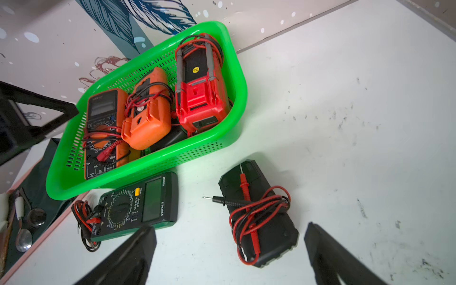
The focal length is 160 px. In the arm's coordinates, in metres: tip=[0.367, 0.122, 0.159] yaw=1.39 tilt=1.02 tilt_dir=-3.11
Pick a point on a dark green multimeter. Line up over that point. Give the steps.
Dark green multimeter: at (140, 204)
Where the gripper would land: (259, 236)
Offset right in the image ≈ -0.203 m
Offset up in the image ≈ 0.044 m
Image right, in the arm's axes = (cos(yaw), sin(yaw)) = (cos(1.39), sin(1.39)) = (0.180, 0.984)
Image up, in the arm's axes = (-sin(yaw), cos(yaw)) = (-0.984, 0.180)
Move = offset right · image right + offset up · image up = -0.203 · (0.180, 0.984) + 0.044 · (-0.984, 0.180) = (-0.080, -0.192) m
Goal = tip + move = (0.367, 0.122) + (-0.080, -0.192) = (0.287, -0.070) m
Length of the move = √((-0.080)² + (-0.192)²) = 0.208 m
Lined up to begin with (within 0.02 m)? 0.208 ≥ 0.02, so no
